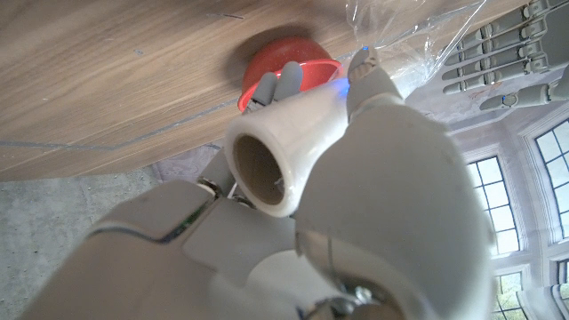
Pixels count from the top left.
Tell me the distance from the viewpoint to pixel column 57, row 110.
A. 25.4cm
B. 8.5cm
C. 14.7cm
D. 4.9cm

A

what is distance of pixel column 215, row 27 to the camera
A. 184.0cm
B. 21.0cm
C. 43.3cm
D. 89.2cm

B

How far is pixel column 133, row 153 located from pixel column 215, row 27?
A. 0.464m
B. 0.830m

A

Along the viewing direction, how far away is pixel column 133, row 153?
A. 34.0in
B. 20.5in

B

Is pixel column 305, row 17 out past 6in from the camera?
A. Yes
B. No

A

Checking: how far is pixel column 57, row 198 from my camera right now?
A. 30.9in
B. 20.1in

B

